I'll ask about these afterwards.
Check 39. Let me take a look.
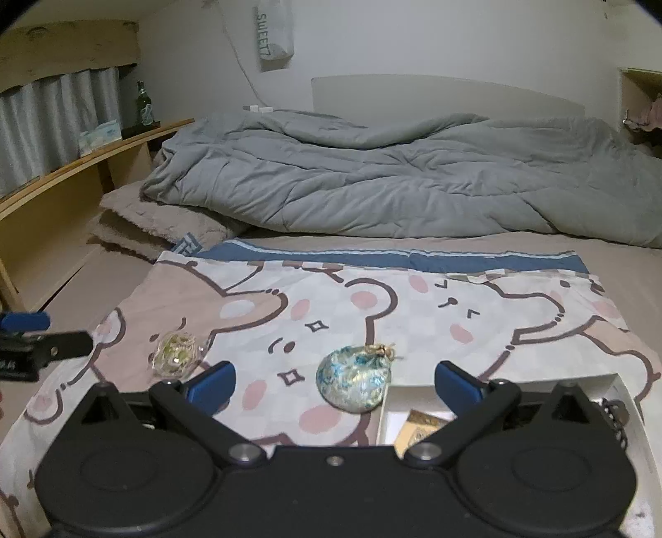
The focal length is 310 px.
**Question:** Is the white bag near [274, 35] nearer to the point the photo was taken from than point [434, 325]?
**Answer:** no

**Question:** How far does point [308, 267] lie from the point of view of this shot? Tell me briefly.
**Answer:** 59.2 cm from the camera.

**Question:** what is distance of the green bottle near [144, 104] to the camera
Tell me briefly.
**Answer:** About 99.5 cm from the camera.

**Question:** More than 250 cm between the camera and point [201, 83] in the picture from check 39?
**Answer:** no

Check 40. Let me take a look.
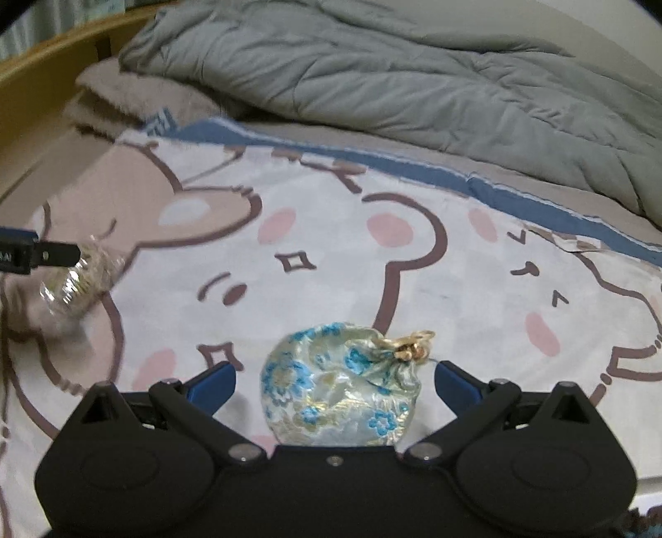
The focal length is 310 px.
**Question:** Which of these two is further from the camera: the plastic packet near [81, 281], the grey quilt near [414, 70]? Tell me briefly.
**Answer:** the grey quilt

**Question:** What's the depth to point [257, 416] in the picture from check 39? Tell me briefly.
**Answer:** Close to 34.8 cm.

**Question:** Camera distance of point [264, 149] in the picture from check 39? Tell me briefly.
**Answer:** 83.7 cm or so.

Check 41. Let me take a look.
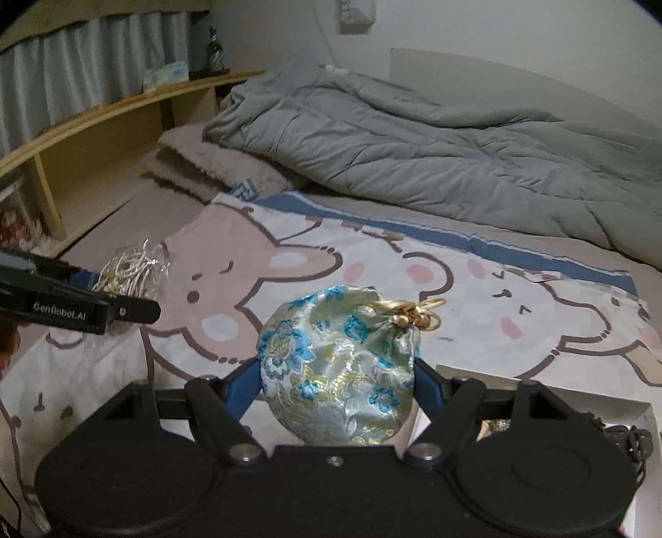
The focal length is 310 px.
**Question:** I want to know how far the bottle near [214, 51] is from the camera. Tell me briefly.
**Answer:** Looks like 98.7 cm.

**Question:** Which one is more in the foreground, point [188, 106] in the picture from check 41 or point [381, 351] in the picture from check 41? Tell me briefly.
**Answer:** Going with point [381, 351] in the picture from check 41.

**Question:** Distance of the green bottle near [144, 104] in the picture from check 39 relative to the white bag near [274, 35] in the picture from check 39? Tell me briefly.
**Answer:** Around 66.6 cm.

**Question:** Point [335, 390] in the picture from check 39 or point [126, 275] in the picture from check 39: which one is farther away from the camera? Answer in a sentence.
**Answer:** Point [126, 275] in the picture from check 39 is further.

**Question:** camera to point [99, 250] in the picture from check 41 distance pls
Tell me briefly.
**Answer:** Around 56.9 cm.

